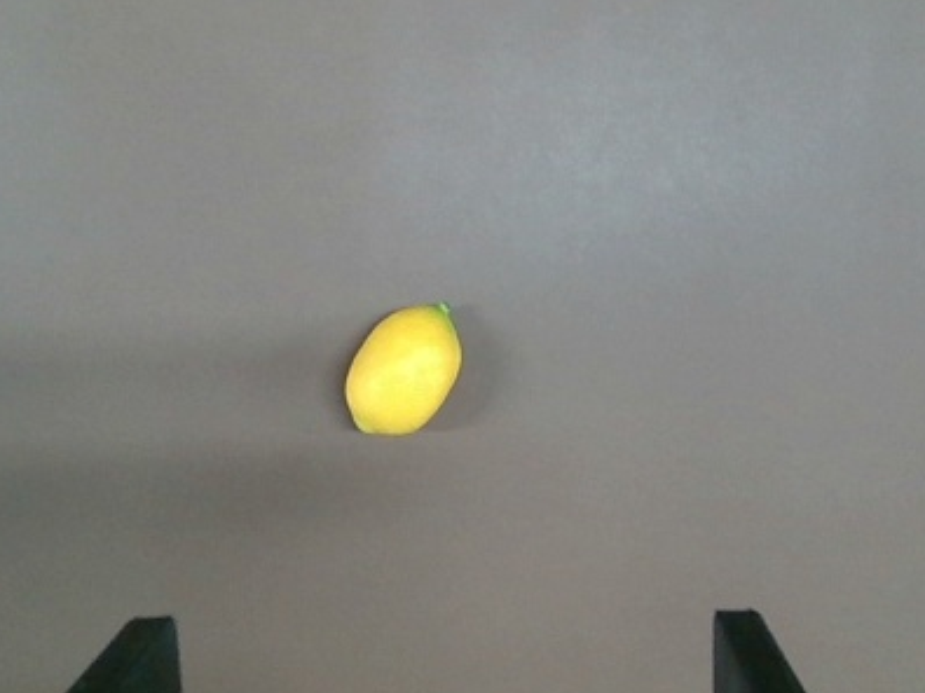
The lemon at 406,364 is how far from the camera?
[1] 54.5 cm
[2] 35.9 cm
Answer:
[1]
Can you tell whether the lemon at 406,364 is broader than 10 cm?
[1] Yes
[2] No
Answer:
[2]
